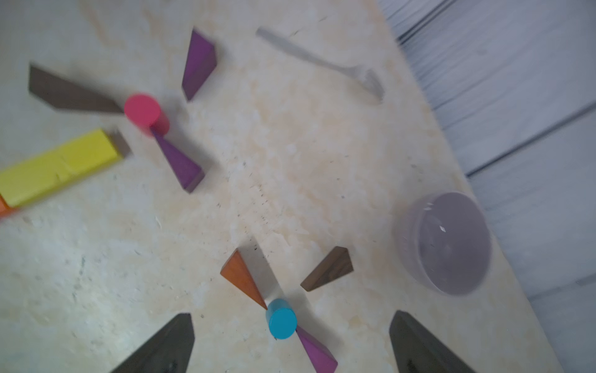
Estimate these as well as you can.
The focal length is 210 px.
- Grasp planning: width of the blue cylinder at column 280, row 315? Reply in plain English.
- It's about 2.8 cm across.
